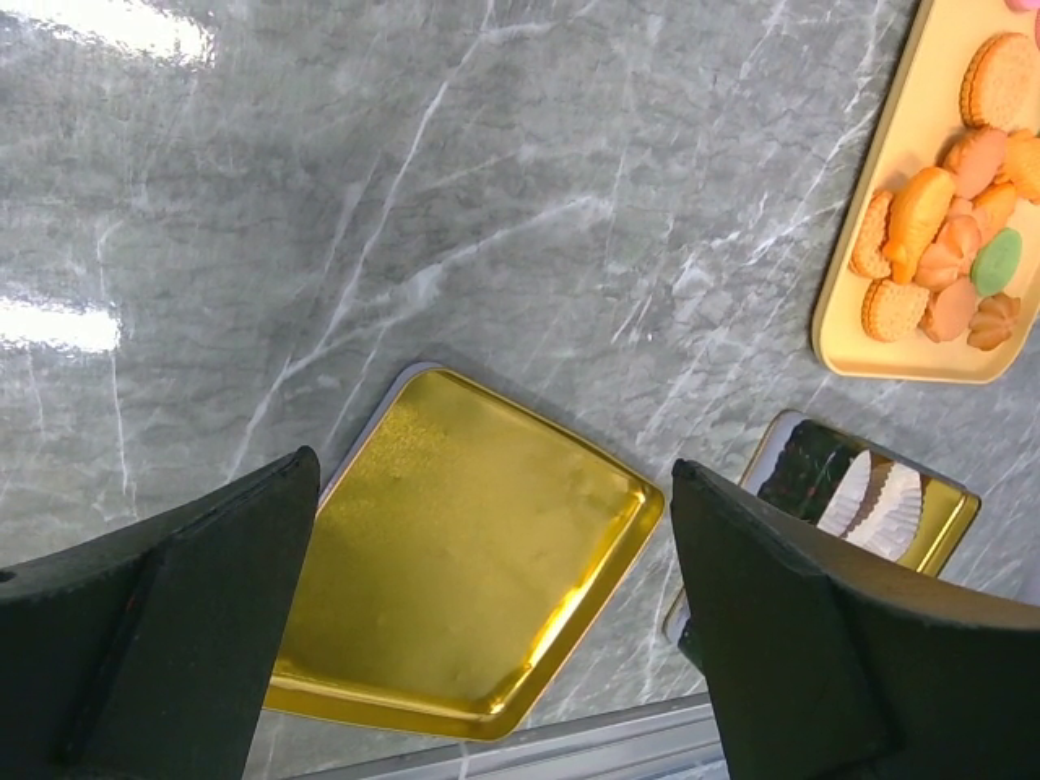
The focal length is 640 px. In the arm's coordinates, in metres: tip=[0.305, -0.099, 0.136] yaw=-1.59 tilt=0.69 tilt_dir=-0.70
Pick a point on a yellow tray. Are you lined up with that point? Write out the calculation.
Yellow tray: pixel (478, 532)
Going straight down, the gripper lands at: (361, 337)
Error right in the picture: about 0.051 m
Error up in the picture: about -0.107 m
Picture right, in the arm's axes = (cos(yaw), sin(yaw)) = (cos(-1.59), sin(-1.59)) = (-0.019, -1.000)
Picture up, in the arm's axes = (-sin(yaw), cos(yaw)) = (1.000, -0.019)
Move = error right * picture right + error up * picture up = 0.051 * (-0.019, -1.000) + (-0.107) * (1.000, -0.019) = (-0.108, -0.049) m
New position = tip + move = (0.305, -0.099) + (-0.108, -0.049) = (0.197, -0.148) m
Length of the move = sqrt((-0.108)^2 + (-0.049)^2) = 0.119 m
Lined up (within 0.02 m)? 0.119 >= 0.02, so no
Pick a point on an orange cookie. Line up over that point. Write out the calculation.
Orange cookie: pixel (894, 307)
Going straight down, the gripper lands at: (361, 337)
Error right in the picture: about 0.310 m
Error up in the picture: about -0.014 m (measured in the arm's xy plane; from this camera angle, the point appears above the landing spot)
Picture right, in the arm's axes = (cos(yaw), sin(yaw)) = (cos(-1.59), sin(-1.59)) = (-0.019, -1.000)
Picture up, in the arm's axes = (-sin(yaw), cos(yaw)) = (1.000, -0.019)
Move = error right * picture right + error up * picture up = 0.310 * (-0.019, -1.000) + (-0.014) * (1.000, -0.019) = (-0.020, -0.310) m
New position = tip + move = (0.305, -0.099) + (-0.020, -0.310) = (0.285, -0.409) m
Length of the move = sqrt((-0.020)^2 + (-0.310)^2) = 0.311 m
Lined up before the move (within 0.02 m)? 0.311 >= 0.02, so no
